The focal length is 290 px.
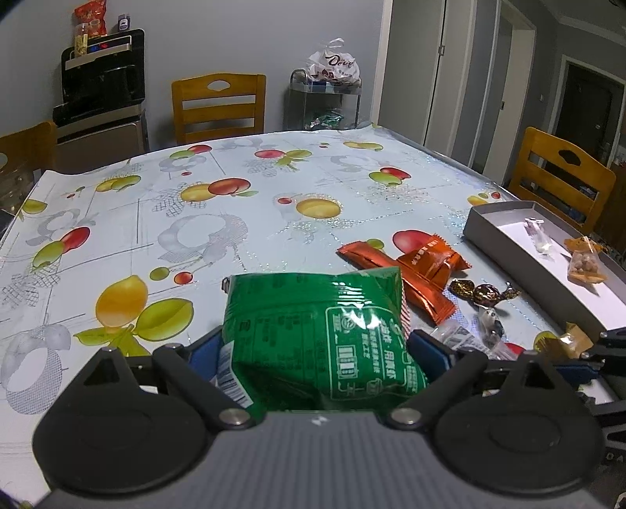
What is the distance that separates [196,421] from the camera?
0.180 feet

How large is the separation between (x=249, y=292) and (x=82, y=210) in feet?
1.236

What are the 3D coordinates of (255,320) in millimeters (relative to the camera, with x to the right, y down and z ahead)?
(-27, 26, 122)

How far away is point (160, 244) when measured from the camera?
27.3 centimetres

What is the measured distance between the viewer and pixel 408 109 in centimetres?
233.9

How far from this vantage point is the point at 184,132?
1.086m

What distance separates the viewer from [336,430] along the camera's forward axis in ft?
0.182

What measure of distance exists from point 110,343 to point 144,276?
78mm

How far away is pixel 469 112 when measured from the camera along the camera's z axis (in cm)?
204.7

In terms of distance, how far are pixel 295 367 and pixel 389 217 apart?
0.282 m

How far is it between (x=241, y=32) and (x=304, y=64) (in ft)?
1.262

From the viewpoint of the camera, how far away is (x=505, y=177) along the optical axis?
288.1 cm

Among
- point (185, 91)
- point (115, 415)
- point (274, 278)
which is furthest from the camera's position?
point (185, 91)

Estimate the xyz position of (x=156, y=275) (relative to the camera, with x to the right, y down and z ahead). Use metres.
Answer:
(-0.148, 0.014, 0.237)

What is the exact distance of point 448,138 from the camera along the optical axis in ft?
7.054

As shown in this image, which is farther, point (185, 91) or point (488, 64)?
point (488, 64)

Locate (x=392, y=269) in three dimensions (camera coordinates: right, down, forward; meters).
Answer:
(0.040, 0.005, 0.152)

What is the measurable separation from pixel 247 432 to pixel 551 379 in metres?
0.087

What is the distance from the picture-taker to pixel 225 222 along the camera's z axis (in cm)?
31.3

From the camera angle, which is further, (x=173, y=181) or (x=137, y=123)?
(x=137, y=123)

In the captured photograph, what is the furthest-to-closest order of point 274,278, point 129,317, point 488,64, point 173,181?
point 488,64
point 173,181
point 129,317
point 274,278

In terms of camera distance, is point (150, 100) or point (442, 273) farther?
point (150, 100)

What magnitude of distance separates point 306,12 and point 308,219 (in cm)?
146.0
